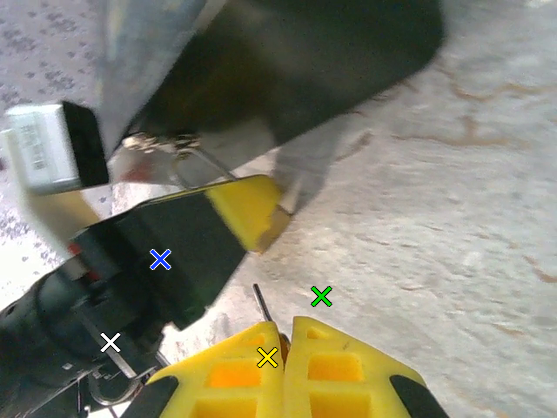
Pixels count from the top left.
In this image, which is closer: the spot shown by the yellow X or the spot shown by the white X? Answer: The spot shown by the yellow X
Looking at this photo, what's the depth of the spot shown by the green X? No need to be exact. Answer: 7 in
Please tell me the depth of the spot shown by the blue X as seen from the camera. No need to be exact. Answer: 6 in
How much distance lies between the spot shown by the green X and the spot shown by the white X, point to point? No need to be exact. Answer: 4 in
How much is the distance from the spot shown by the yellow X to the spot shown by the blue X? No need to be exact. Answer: 4 in
